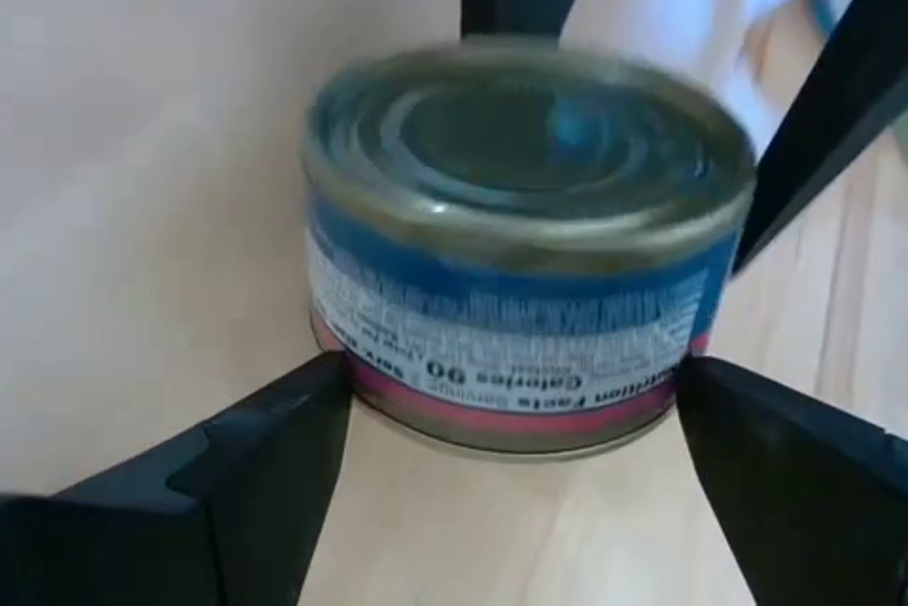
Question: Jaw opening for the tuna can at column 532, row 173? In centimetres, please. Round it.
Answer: The tuna can at column 532, row 173: about 6 centimetres.

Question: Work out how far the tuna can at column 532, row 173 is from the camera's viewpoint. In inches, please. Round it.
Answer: Roughly 4 inches from the viewpoint.

